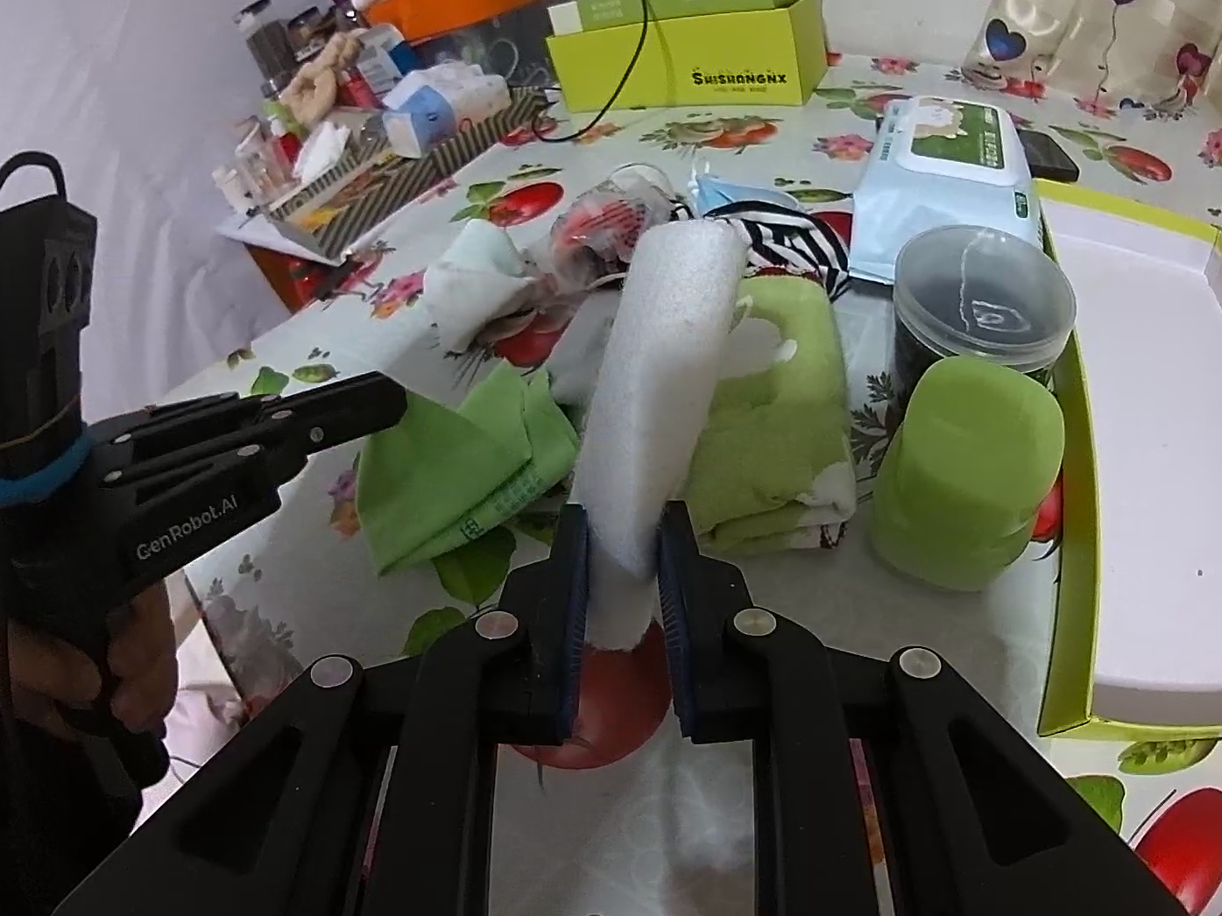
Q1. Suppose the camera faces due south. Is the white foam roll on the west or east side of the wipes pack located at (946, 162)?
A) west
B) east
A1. B

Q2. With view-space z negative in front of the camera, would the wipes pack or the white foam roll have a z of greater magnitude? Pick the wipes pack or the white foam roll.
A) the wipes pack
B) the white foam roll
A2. A

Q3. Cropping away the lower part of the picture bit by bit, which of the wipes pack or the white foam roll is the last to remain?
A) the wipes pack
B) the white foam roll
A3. A

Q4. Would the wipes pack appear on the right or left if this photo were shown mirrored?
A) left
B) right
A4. A

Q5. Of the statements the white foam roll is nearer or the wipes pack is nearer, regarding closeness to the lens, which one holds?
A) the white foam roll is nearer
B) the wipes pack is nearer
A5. A

